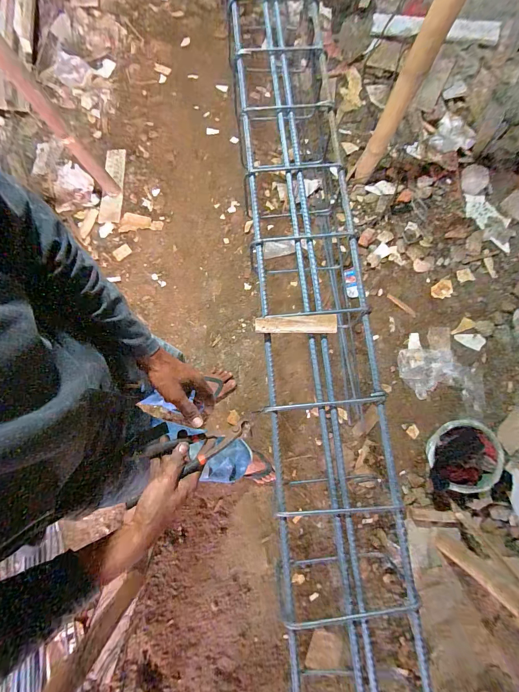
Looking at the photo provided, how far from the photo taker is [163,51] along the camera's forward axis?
5.238 ft

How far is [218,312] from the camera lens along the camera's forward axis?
1.352 metres

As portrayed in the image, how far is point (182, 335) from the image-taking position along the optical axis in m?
1.316

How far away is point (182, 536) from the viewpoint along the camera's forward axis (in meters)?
1.172

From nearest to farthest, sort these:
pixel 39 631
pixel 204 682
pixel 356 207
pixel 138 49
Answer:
1. pixel 39 631
2. pixel 204 682
3. pixel 356 207
4. pixel 138 49

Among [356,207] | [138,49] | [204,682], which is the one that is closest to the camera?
[204,682]

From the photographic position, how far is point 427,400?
1323 mm

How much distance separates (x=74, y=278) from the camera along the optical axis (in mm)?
383

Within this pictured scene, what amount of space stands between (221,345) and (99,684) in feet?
4.065

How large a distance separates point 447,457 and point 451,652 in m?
0.700

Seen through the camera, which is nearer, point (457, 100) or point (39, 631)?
point (39, 631)

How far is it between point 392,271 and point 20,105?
1903 millimetres

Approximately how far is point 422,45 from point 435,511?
5.328 feet

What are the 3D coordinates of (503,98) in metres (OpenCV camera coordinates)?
(1.193, -1.215, 1.539)

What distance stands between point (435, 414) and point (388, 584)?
0.662m

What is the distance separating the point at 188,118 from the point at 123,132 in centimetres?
32.9

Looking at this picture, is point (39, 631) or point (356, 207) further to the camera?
point (356, 207)

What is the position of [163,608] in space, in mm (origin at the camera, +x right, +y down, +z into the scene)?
(-347, 943, 1129)

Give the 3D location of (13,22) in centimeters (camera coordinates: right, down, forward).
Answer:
(-117.1, -154.0, 149.3)

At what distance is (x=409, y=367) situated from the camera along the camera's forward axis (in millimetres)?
1340

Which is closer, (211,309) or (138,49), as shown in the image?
(211,309)

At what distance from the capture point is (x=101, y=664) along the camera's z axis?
106.7cm

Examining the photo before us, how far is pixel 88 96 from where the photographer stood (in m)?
1.597
